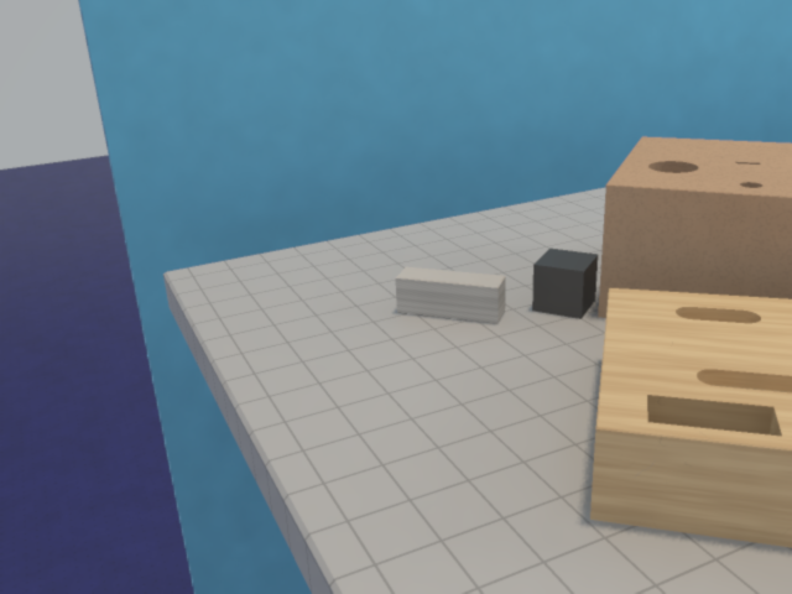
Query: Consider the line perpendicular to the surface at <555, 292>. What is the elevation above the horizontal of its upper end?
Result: 0 degrees
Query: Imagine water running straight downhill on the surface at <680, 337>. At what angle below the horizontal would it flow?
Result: 0 degrees
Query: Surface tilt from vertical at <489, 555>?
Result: 90 degrees
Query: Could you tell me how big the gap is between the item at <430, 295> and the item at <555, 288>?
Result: 0.6 in
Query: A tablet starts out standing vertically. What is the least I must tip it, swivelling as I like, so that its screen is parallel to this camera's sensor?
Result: 23 degrees
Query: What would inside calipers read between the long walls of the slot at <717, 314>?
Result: 0.6 in
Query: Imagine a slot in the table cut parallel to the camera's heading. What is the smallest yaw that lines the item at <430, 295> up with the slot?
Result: 68 degrees
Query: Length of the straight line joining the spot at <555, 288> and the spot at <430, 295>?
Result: 2.9 in
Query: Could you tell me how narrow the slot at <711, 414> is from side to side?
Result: 0.8 in
